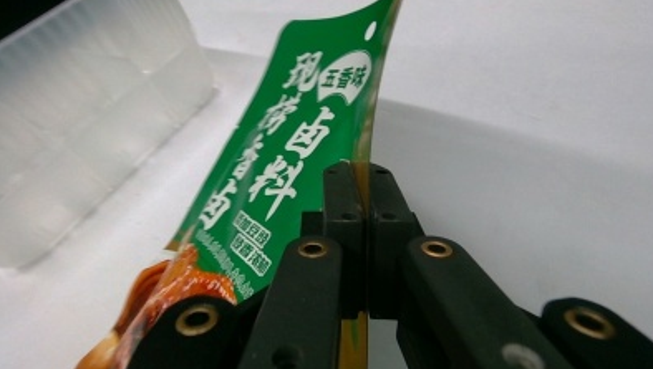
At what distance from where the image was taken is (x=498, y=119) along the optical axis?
0.703ft

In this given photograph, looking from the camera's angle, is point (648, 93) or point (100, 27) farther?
point (100, 27)

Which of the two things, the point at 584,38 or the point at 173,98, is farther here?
the point at 173,98

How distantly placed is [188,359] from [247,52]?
35.4cm

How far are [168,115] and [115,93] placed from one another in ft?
0.36

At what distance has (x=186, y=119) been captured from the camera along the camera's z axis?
12.15 inches

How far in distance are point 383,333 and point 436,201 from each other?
7.4 cm

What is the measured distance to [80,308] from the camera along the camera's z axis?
0.707ft

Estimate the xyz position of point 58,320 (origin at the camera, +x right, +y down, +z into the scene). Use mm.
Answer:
(-161, 82, 215)

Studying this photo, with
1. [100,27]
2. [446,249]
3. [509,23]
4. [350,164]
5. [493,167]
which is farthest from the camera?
[100,27]

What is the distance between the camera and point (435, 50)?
0.898ft

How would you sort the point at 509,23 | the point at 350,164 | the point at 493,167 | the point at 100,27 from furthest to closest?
the point at 100,27, the point at 509,23, the point at 493,167, the point at 350,164

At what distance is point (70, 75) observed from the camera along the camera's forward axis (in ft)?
1.07

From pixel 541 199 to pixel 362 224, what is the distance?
0.14m

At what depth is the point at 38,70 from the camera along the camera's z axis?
1.021 ft

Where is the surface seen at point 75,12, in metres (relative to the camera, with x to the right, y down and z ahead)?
(-0.230, -0.158, 0.322)

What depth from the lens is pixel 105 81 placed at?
34.8 centimetres

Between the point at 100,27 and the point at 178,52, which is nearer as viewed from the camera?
the point at 178,52

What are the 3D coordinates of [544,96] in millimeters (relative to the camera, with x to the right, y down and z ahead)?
(131, -53, 216)

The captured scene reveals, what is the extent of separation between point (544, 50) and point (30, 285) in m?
0.38

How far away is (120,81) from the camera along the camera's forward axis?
35.7 centimetres

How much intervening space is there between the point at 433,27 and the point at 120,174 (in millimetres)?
276

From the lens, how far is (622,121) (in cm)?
19.0
